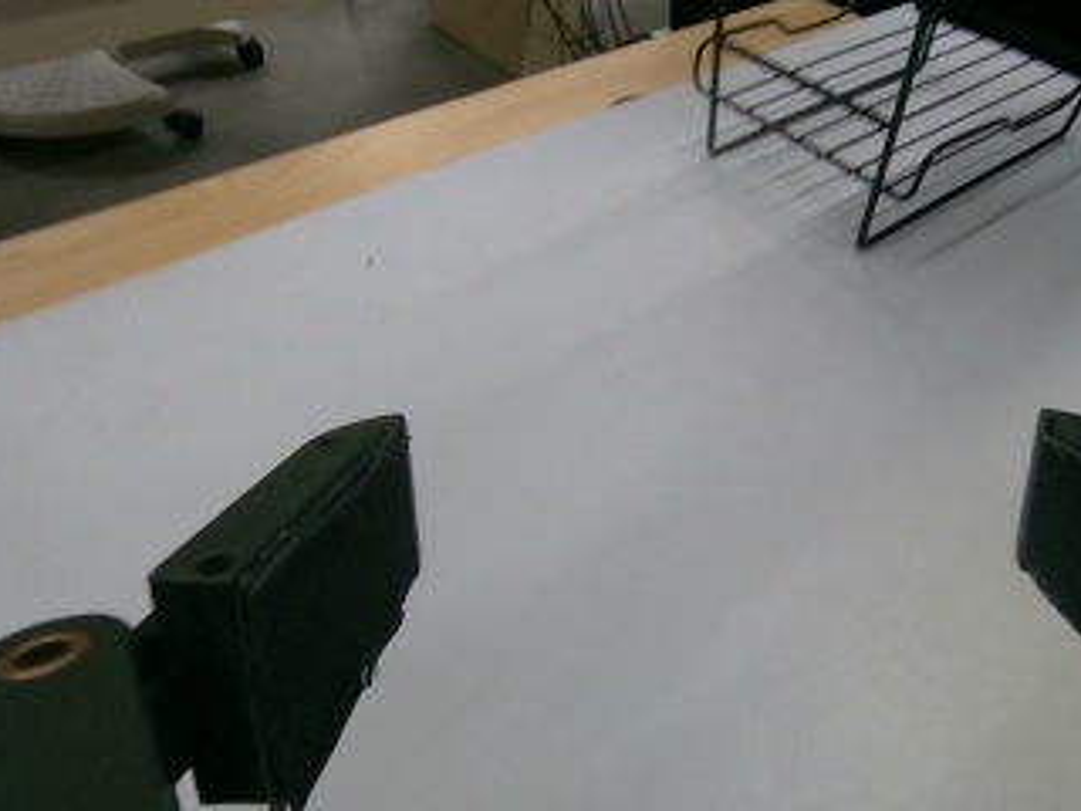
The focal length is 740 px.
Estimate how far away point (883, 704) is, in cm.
20.8
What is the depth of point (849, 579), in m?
0.234
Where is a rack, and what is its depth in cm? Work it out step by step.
Position in the image: (927, 106)
Edge pixels: (711, 123), (1072, 123)
Size in pixels = 1072 - 711 = 361 px
True size ~ 22.5 cm
Distance = focal length * true size / size in pixels = 740 * 22.5 / 361 = 46.1 cm
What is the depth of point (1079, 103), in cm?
43.1
